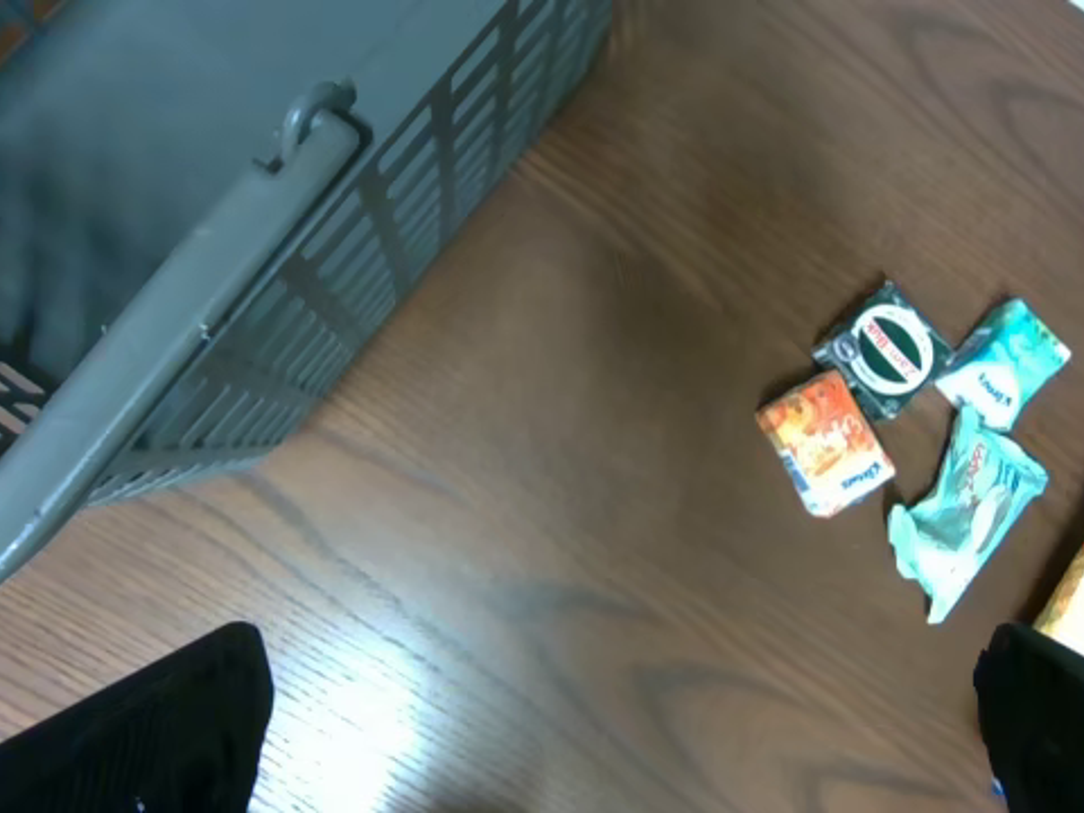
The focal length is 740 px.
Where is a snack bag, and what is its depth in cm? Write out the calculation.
Location: (1010, 357)
Edge pixels: (970, 406), (1039, 323)
Span in pixels = √((1039 − 970)² + (406 − 323)²) = 108 px
True span ≈ 7.0 cm
Depth = focal length × true span / span in pixels = 740 × 7.0 / 108 = 48.0 cm
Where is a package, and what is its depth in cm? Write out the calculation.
Location: (945, 534)
Edge pixels: (904, 577), (1009, 441)
Span in pixels = √((1009 − 904)² + (577 − 441)²) = 172 px
True span ≈ 10.7 cm
Depth = focal length × true span / span in pixels = 740 × 10.7 / 172 = 46.0 cm
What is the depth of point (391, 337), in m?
0.430
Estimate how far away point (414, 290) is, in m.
0.435
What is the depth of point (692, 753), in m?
0.427
